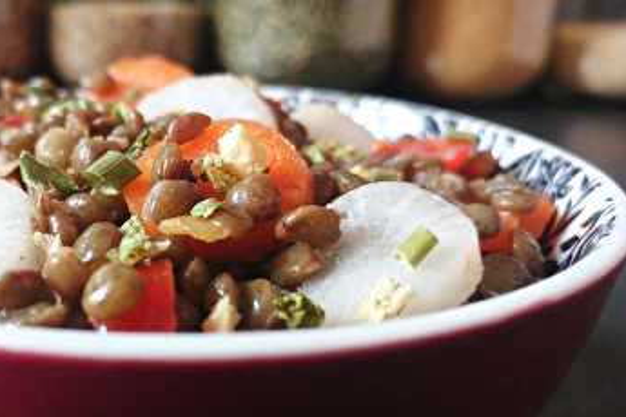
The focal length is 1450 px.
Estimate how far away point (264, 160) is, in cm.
20.8
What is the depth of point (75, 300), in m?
0.192
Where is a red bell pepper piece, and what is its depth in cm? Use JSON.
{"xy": [430, 151], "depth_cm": 26.3}
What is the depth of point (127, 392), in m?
0.166
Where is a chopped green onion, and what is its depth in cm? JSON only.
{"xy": [44, 174], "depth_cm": 21.3}
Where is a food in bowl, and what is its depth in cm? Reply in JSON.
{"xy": [162, 209], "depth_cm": 19.8}
